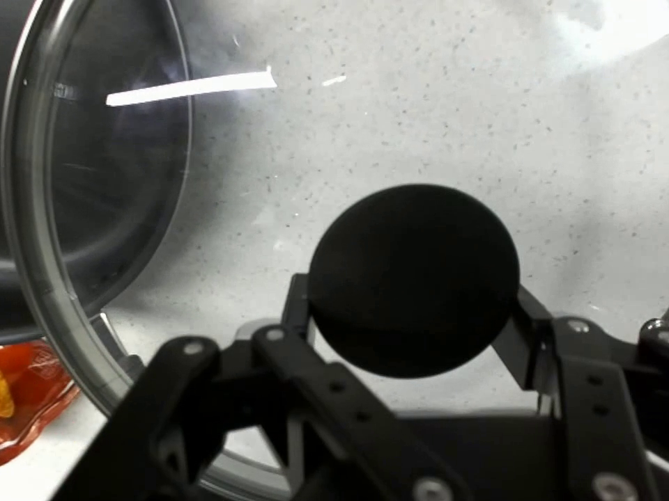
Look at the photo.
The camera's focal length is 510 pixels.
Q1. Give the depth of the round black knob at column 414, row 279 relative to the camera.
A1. 5.6 inches.

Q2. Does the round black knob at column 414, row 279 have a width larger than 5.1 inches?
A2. No.

